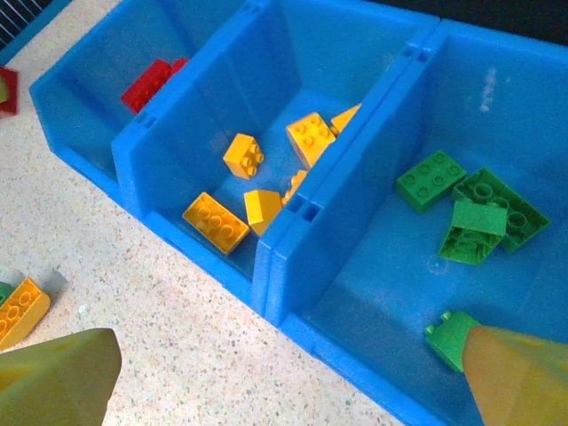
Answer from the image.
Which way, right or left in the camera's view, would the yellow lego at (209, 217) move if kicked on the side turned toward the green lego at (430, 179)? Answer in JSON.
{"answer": "left"}
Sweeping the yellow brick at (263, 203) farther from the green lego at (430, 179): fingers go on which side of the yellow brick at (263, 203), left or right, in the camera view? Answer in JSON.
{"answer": "right"}
